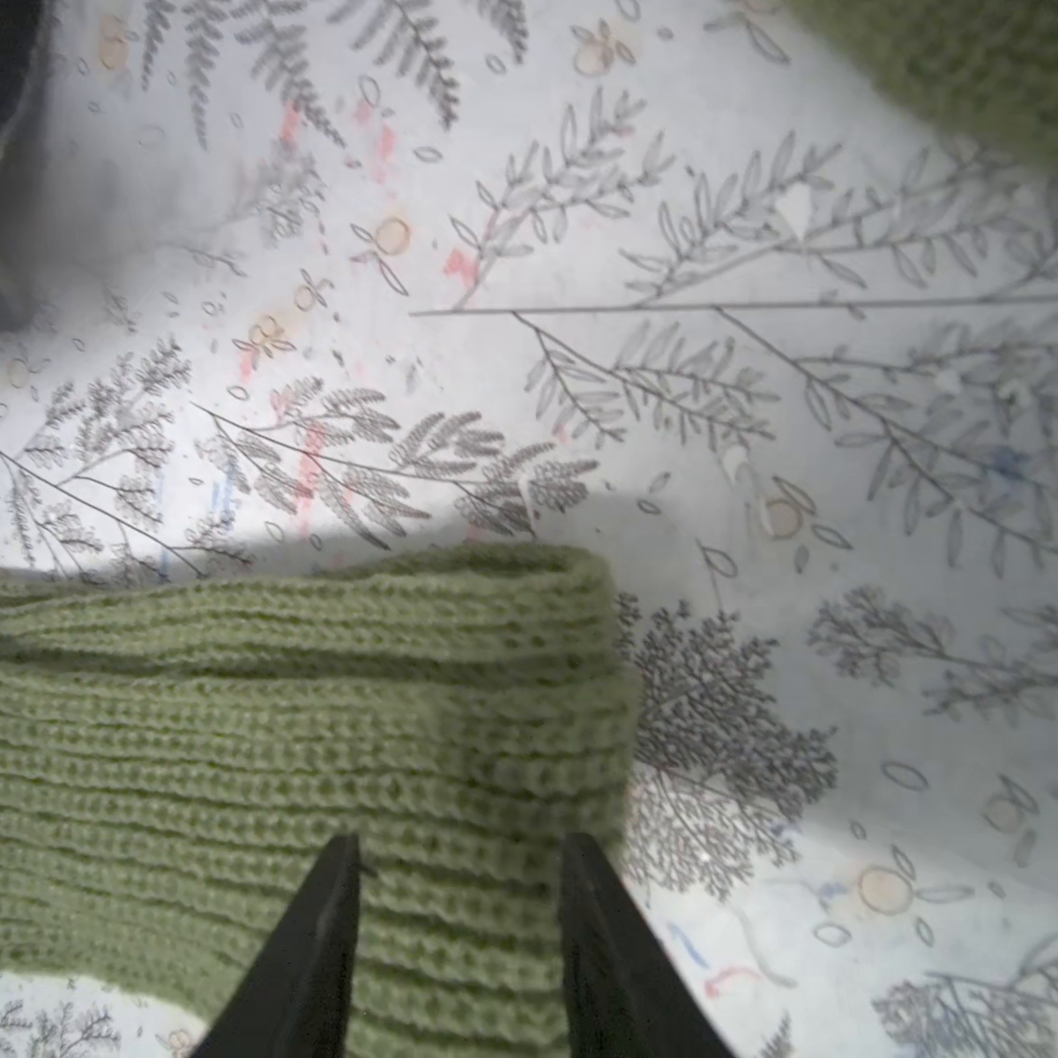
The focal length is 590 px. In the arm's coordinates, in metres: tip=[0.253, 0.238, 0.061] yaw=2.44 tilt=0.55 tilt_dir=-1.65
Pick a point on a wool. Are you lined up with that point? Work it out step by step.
Wool: at (70, 780)
Spot straight below the gripper: (505, 796)
Error right in the image ≈ -0.125 m
Error up in the image ≈ -0.016 m, ignoring height (the point only appears above the landing spot because of the viewpoint)
Image right, in the arm's axes = (cos(yaw), sin(yaw)) = (cos(2.44), sin(2.44)) = (-0.764, 0.645)
Image up, in the arm's axes = (-sin(yaw), cos(yaw)) = (-0.645, -0.764)
Move = error right × image right + error up × image up = -0.125 × (-0.764, 0.645) + (-0.016) × (-0.645, -0.764) = (0.106, -0.068) m
New position = tip + move = (0.253, 0.238) + (0.106, -0.068) = (0.359, 0.170) m
Distance to move = √(0.106² + (-0.068)²) = 0.126 m
Lined up (within 0.02 m)? 0.126 ≥ 0.02, so no
